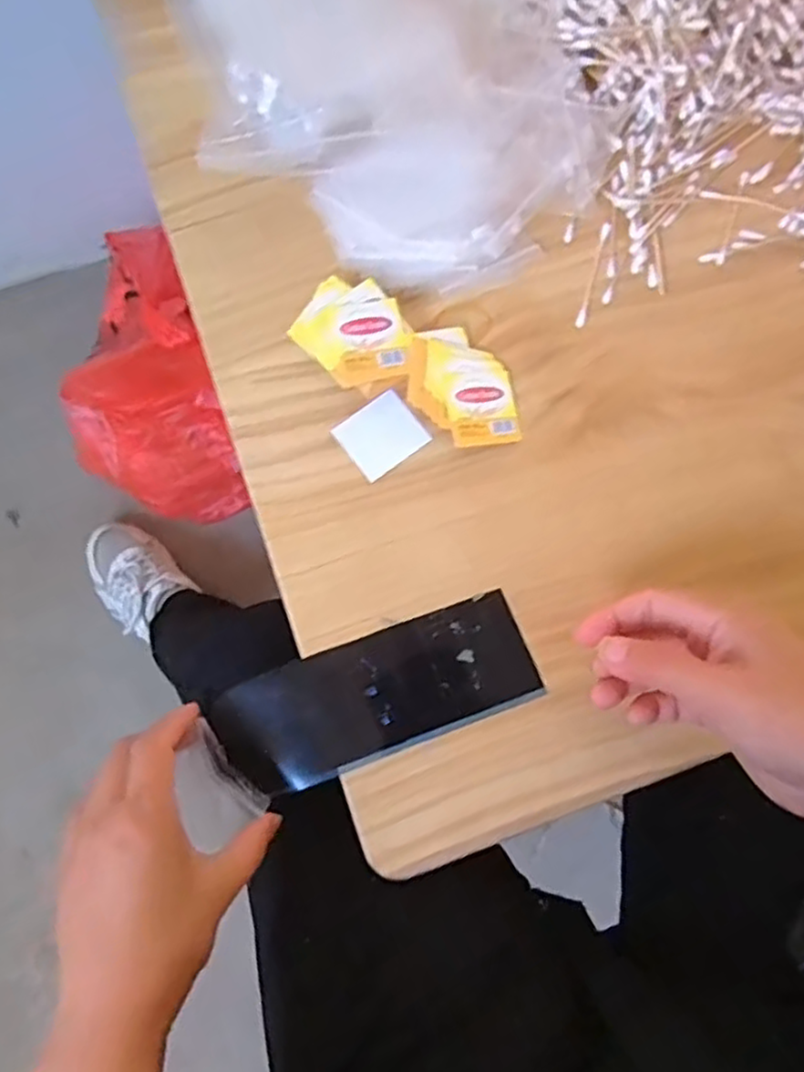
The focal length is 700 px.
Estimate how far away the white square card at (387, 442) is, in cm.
39.7
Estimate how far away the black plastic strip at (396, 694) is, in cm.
37.3
